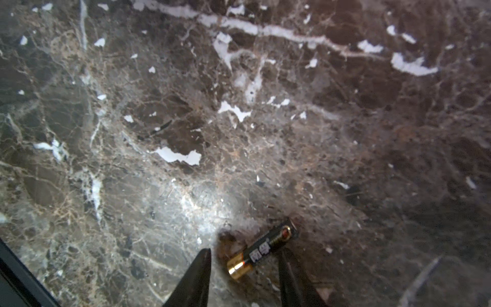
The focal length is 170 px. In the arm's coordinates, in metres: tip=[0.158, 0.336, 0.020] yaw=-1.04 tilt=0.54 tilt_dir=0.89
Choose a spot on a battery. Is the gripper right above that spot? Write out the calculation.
Battery: at (265, 246)
Where the gripper would land: (241, 256)
Offset right in the picture ≈ 0.013 m
Offset up in the picture ≈ 0.006 m
Picture right, in the arm's axes = (cos(yaw), sin(yaw)) = (cos(-1.04), sin(-1.04)) = (0.506, -0.862)
Picture up, in the arm's axes = (-sin(yaw), cos(yaw)) = (0.862, 0.506)
Move = offset right × picture right + offset up × picture up = 0.013 × (0.506, -0.862) + 0.006 × (0.862, 0.506) = (0.012, -0.008) m
Target = tip + move = (0.158, 0.336) + (0.012, -0.008) = (0.170, 0.328) m
Distance to move = √(0.012² + (-0.008)²) = 0.014 m
Lined up (within 0.02 m)? 0.014 < 0.02, so yes
